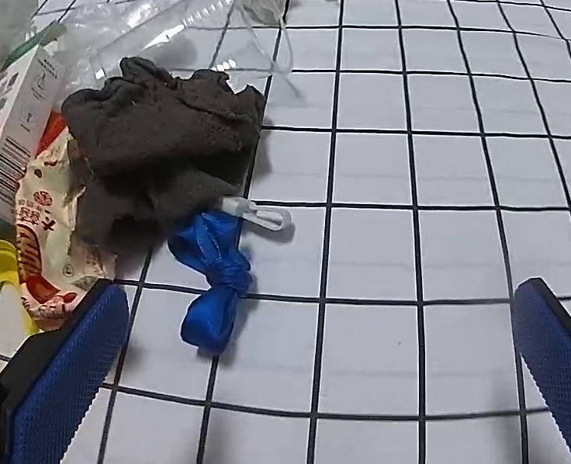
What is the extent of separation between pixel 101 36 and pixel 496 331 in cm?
26.3

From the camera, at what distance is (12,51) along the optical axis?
9.76 inches

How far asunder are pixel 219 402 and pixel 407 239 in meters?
0.103

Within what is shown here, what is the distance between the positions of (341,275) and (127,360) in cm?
9.5

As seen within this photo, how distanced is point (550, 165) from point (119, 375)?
223 millimetres

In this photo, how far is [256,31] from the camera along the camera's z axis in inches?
11.58

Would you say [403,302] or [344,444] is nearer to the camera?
[344,444]

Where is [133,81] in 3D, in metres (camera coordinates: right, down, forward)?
(-0.070, -0.067, 0.202)

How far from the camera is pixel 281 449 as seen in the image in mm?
160

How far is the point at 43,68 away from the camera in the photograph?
226mm

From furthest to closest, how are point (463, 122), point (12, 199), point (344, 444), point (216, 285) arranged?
point (463, 122) > point (12, 199) > point (216, 285) > point (344, 444)

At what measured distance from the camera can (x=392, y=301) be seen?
0.615 ft

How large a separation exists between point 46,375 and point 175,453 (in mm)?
100

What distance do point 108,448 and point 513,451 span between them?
0.150 metres

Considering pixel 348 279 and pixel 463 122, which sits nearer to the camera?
pixel 348 279

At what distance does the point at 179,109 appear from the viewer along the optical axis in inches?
7.87

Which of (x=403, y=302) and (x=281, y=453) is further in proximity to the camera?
(x=403, y=302)

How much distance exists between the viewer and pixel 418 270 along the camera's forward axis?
19.3cm

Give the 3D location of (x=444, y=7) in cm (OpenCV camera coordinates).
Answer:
(11.2, -15.7, 29.6)

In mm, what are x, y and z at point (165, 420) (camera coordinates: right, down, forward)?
(-46, 72, 168)

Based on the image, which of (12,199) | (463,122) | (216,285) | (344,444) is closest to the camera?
(344,444)

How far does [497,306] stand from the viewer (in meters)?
0.180

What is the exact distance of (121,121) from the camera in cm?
18.5
